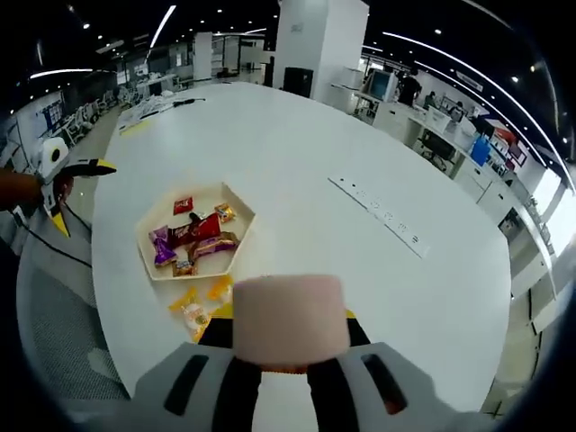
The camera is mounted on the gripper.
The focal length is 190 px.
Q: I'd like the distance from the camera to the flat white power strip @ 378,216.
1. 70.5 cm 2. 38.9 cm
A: 2
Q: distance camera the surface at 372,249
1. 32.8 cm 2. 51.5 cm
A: 1
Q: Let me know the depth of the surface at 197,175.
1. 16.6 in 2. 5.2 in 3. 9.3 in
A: 1
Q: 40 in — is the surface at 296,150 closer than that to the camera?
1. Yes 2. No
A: 1
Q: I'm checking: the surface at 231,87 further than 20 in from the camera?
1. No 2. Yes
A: 2
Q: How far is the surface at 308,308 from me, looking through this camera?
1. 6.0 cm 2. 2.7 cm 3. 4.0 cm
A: 1
